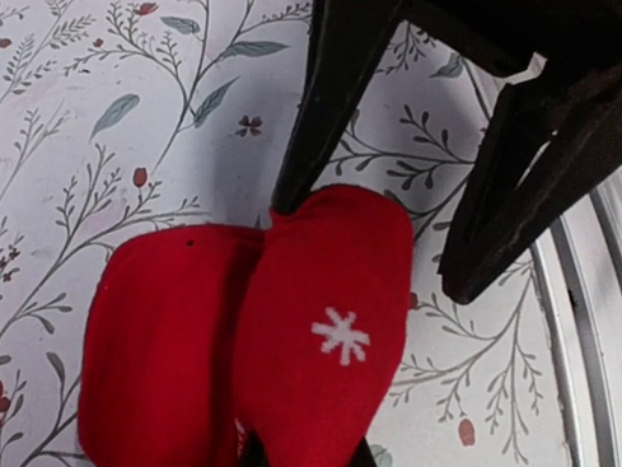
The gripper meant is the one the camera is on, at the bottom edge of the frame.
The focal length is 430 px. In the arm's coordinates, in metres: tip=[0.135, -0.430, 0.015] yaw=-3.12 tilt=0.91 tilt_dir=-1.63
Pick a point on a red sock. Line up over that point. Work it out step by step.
Red sock: at (324, 312)
Going straight down, the gripper lands at: (299, 443)
Offset right in the picture ≈ 0.002 m
Offset up in the picture ≈ 0.028 m
Picture right, in the arm's axes = (cos(yaw), sin(yaw)) = (cos(-3.12), sin(-3.12)) = (-1.000, -0.022)
Picture up, in the arm's axes = (-sin(yaw), cos(yaw)) = (0.022, -1.000)
Move = offset right × picture right + offset up × picture up = 0.002 × (-1.000, -0.022) + 0.028 × (0.022, -1.000) = (-0.001, -0.028) m
Goal = tip + move = (0.135, -0.430) + (-0.001, -0.028) = (0.134, -0.458) m
Length of the move = √((-0.001)² + (-0.028)²) = 0.028 m
Lined up before the move (within 0.02 m)? 0.028 ≥ 0.02, so no
